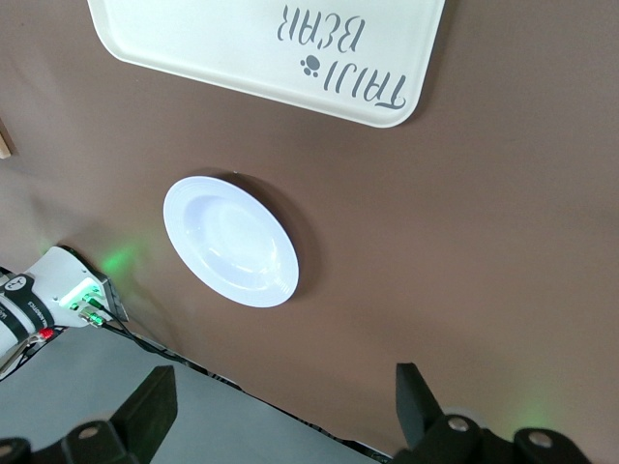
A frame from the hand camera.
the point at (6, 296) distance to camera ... 28.8 inches
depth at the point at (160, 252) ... 26.6 inches
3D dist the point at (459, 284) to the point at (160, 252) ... 20.1 inches
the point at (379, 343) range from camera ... 21.5 inches
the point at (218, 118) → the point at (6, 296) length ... 24.7 inches
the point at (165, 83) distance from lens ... 17.6 inches
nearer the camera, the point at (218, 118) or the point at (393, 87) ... The point at (393, 87)
